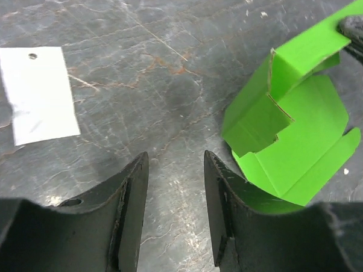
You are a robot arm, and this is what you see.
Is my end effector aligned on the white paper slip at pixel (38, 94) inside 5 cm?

no

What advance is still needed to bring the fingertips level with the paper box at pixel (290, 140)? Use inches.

2.6 in

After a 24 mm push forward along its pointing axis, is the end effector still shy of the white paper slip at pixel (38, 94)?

yes

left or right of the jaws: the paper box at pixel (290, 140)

right

